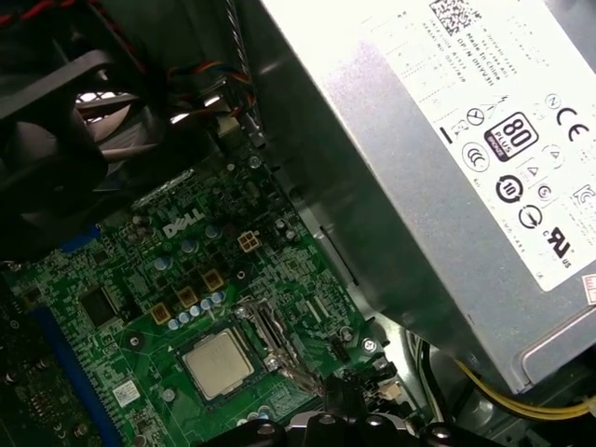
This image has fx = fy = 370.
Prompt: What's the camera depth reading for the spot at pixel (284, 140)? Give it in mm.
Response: I'd estimate 181mm.

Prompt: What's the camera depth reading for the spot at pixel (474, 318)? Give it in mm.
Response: I'd estimate 87mm.

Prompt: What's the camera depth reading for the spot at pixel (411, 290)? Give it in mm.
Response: I'd estimate 122mm.

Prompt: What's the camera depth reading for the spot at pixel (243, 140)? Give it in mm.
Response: I'd estimate 230mm.

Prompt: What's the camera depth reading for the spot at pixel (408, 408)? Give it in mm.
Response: I'd estimate 205mm.

